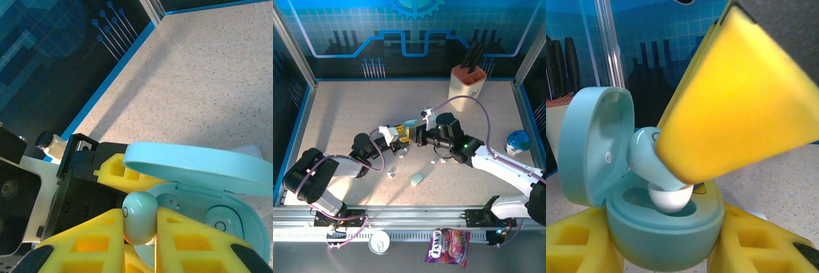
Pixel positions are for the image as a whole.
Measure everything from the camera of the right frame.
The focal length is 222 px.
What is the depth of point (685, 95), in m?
0.050
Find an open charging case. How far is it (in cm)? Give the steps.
Position in the image: (668, 227)
Edge pixels: (566, 111), (705, 258)
Apparent size = sqrt((705 - 566)^2 + (258 - 111)^2) = 202 px
Real size ≈ 5.6 cm
Distance = focal length * real size / apparent size = 222 * 5.6 / 202 = 6.2 cm
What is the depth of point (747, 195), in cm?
40.8
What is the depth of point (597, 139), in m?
0.081
